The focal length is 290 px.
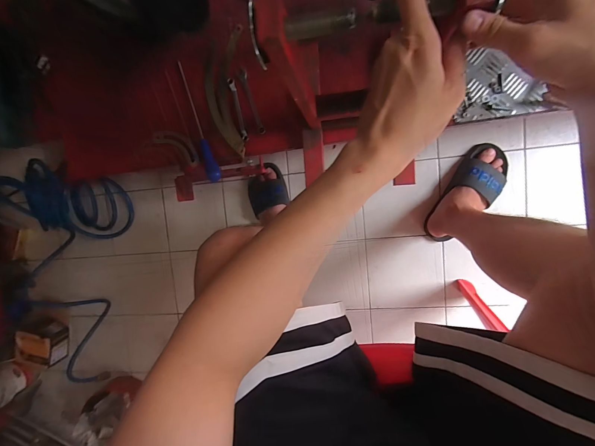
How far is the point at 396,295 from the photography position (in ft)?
2.60

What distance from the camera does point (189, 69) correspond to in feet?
2.02

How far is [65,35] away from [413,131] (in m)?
0.91

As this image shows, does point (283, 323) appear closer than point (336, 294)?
Yes

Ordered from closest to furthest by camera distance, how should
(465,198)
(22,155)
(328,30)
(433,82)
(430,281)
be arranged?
(433,82), (328,30), (465,198), (430,281), (22,155)

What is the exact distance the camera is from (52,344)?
35.20 inches

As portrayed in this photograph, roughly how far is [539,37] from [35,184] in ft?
3.54

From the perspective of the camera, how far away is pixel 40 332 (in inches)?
34.94

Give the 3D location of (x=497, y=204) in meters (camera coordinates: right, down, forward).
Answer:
(0.501, -0.046, 0.717)

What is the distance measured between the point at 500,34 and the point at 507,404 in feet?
1.16

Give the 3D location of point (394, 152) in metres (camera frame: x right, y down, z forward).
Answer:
(0.080, -0.058, 0.235)

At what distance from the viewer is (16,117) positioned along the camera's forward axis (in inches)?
25.87

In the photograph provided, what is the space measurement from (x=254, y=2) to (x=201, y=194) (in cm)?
64.0

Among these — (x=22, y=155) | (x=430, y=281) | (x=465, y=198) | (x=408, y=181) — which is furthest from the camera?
(x=22, y=155)

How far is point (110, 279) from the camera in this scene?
0.92 meters

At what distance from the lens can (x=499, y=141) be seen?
69.8 cm

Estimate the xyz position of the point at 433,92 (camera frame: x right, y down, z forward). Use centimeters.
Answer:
(10.6, -10.2, 22.4)

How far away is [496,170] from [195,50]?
2.366ft

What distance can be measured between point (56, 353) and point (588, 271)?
1247mm

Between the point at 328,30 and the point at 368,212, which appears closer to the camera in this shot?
the point at 328,30

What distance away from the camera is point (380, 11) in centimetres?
23.8

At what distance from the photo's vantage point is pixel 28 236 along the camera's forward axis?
0.92 metres

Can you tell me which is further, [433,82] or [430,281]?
[430,281]
